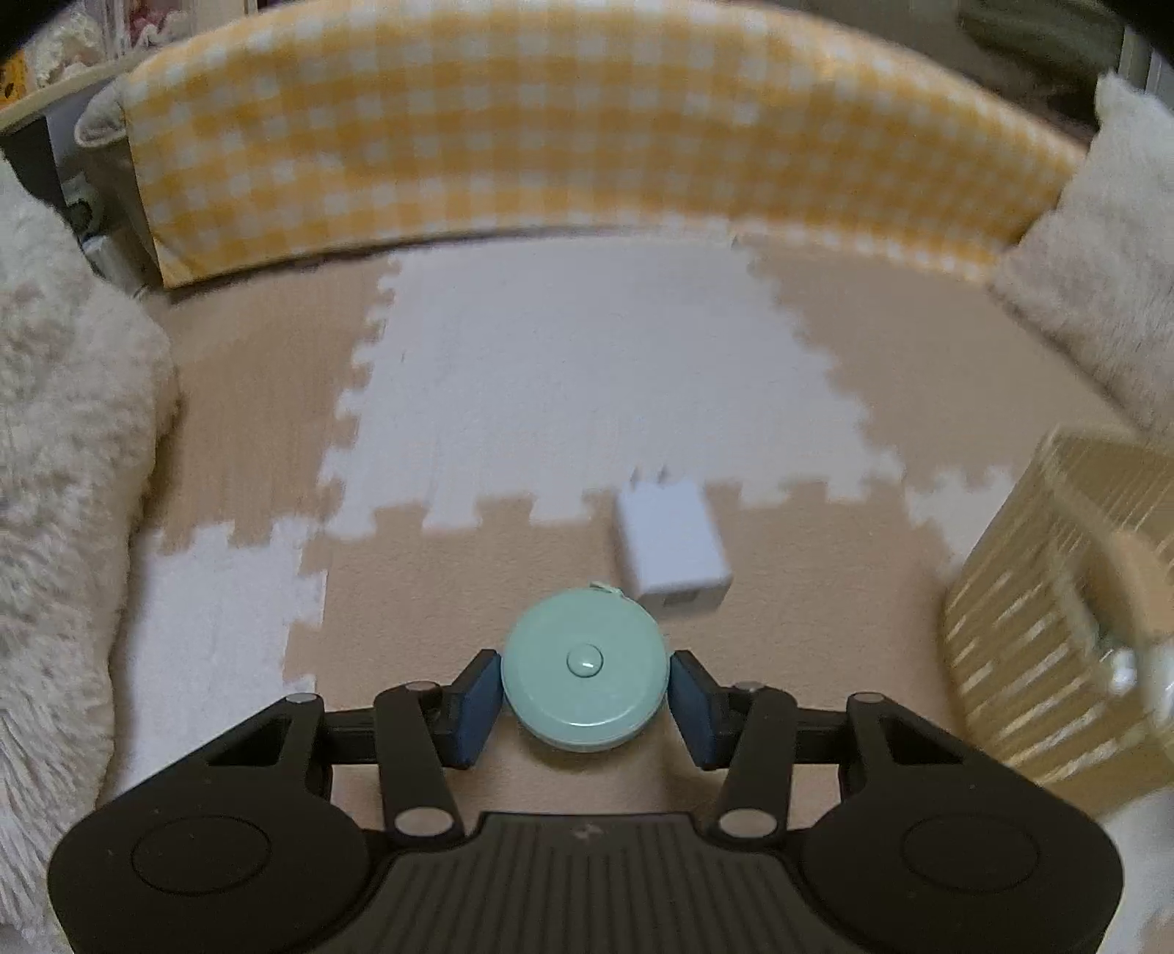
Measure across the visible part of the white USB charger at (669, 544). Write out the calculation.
Actual span ≈ 5.3 cm
Edge pixels: (658, 479), (682, 613)
Span in the image = sqrt((682 - 658)^2 + (613 - 479)^2) = 136 px
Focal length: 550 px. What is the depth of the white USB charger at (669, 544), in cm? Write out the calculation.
Depth = focal length * actual span / span in the image = 550 * 5.3 / 136 = 21.4 cm
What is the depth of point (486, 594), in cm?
20.9
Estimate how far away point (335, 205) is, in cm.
34.4
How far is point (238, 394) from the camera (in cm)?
28.0
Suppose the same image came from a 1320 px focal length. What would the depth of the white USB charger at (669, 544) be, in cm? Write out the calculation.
Depth = focal length * actual span / span in the image = 1320 * 5.3 / 136 = 51.4 cm
